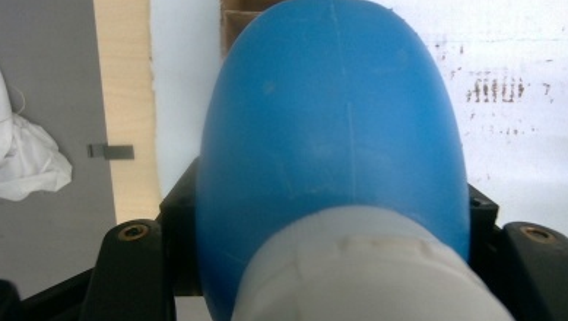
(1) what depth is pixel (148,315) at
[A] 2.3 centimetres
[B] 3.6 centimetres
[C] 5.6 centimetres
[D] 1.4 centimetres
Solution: [C]
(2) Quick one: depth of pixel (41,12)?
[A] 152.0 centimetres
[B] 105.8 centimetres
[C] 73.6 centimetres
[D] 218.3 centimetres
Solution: [B]
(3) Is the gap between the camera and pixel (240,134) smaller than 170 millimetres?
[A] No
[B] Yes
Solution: [B]
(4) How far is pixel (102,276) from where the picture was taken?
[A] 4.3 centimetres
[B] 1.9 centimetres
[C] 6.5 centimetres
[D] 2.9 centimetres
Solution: [C]
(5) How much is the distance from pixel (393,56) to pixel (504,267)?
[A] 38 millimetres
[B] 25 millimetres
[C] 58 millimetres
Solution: [C]
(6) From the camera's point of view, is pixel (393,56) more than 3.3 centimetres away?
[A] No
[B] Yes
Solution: [B]
